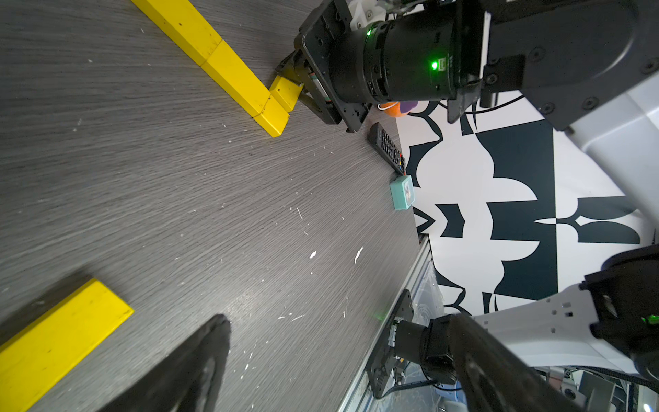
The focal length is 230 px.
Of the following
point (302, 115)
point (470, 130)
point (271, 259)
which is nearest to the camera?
point (271, 259)

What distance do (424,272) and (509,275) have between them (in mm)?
213

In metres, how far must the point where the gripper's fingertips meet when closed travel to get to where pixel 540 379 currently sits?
0.065

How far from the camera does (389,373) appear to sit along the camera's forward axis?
425 millimetres

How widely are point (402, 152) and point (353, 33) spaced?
502mm

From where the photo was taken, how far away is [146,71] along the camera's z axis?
0.583 ft

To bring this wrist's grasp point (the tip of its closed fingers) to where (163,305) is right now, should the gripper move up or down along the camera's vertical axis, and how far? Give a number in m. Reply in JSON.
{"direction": "down", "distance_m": 0.027}

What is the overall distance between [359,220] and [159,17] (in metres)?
0.337

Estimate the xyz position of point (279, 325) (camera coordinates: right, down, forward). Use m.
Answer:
(-0.063, 0.135, 0.261)

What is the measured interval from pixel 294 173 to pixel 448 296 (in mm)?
678

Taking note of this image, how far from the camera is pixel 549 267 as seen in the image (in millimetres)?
548

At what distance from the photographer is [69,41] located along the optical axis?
14.7 centimetres

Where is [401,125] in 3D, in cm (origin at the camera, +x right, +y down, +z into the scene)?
(17.8, -18.4, 62.3)

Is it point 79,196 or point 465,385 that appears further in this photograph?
point 79,196

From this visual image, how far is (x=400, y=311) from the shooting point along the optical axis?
489mm

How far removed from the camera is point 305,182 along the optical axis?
308 millimetres

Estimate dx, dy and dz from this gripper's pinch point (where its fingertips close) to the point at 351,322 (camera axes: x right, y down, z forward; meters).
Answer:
(0.026, 0.136, 0.276)

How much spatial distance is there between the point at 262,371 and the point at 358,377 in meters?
0.203

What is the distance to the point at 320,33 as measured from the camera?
18.6cm

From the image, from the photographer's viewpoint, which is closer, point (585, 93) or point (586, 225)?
point (585, 93)

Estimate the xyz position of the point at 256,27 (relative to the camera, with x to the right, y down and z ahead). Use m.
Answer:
(-0.089, -0.181, 0.262)

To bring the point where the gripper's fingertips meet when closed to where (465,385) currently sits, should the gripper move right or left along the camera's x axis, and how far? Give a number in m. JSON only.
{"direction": "right", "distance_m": 0.049}

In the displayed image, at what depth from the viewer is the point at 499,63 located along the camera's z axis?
122mm

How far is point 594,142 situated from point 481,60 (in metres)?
0.078

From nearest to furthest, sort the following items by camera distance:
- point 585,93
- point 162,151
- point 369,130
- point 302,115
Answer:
point 585,93 < point 162,151 < point 302,115 < point 369,130

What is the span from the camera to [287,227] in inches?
10.95
